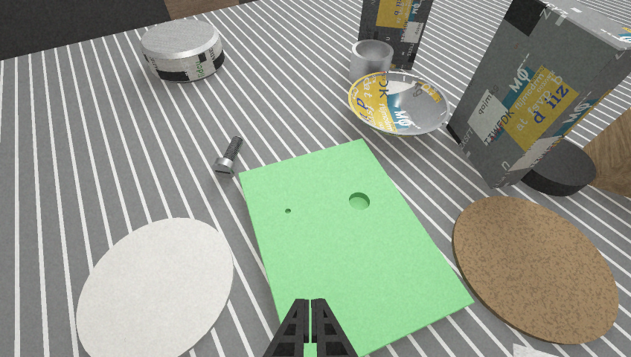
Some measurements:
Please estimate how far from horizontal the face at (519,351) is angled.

25°

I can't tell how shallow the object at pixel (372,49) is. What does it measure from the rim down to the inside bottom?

3 cm

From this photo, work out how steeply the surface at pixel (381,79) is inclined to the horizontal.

50°

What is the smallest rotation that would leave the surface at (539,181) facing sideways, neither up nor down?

0°

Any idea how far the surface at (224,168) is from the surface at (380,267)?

14 cm

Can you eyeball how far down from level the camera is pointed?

53°

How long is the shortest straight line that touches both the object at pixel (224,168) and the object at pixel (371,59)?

15 cm

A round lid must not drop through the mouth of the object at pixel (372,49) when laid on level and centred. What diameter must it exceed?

4 cm

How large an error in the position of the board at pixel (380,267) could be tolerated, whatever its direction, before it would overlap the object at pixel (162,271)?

2 cm

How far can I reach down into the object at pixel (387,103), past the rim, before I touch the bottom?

2 cm

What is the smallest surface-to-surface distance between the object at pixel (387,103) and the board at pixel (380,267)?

1 cm

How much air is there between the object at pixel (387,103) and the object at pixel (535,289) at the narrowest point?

7 cm

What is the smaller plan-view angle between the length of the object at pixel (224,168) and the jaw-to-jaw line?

79°

